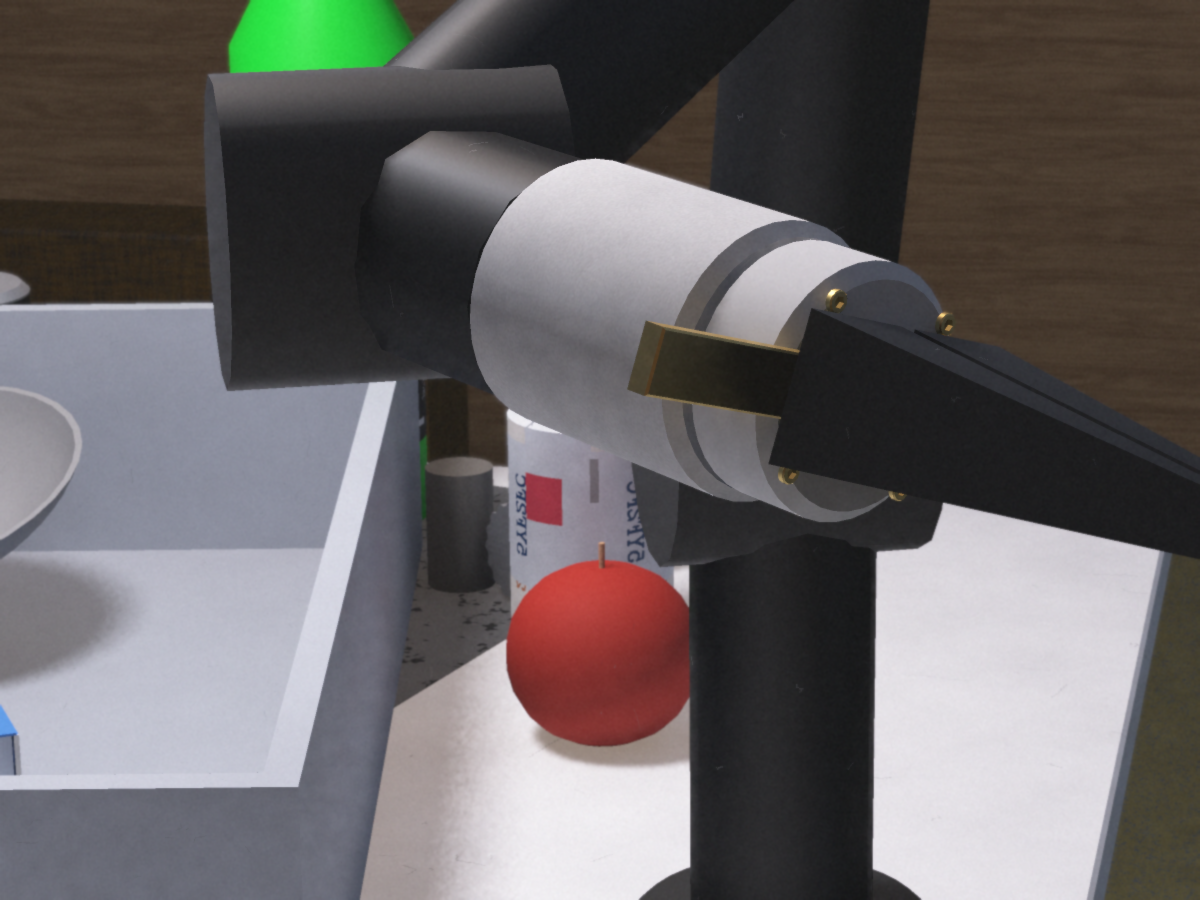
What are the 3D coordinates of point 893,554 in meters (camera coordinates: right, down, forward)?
(0.138, 0.049, 1.518)

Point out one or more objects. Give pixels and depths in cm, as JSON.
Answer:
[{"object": "cylinder", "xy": [458, 524], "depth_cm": 146.1}]

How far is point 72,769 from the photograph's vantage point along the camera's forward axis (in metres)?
1.260

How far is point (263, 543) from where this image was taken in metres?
1.526

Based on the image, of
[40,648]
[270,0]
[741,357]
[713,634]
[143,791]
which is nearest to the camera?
[741,357]

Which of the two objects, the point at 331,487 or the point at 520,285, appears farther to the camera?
the point at 331,487

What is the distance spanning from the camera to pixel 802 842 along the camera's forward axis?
101.0cm

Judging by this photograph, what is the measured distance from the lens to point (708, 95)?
3986 millimetres

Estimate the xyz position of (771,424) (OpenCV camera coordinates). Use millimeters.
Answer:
(35, -5, 654)

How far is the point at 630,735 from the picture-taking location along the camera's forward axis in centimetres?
126.6

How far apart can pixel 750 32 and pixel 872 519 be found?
7.82 inches

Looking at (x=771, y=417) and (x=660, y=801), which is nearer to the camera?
(x=771, y=417)

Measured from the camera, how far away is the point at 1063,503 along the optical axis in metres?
0.607

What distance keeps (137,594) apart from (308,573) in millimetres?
80

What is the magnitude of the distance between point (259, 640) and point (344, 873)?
0.332 metres

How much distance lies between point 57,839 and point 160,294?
2039 mm

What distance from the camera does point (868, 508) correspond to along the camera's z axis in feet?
2.232

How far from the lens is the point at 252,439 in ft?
4.962
